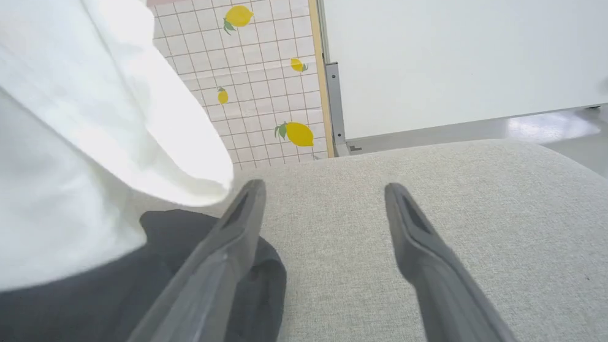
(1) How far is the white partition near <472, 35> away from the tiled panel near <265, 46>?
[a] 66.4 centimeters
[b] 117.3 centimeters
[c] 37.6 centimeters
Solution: a
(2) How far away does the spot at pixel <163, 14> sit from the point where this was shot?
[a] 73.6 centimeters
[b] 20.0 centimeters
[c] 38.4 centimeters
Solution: a
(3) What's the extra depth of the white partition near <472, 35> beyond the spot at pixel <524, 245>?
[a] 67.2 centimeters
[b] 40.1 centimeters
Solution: a
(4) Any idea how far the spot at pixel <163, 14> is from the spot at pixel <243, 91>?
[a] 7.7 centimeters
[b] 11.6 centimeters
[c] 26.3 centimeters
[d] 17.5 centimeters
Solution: c
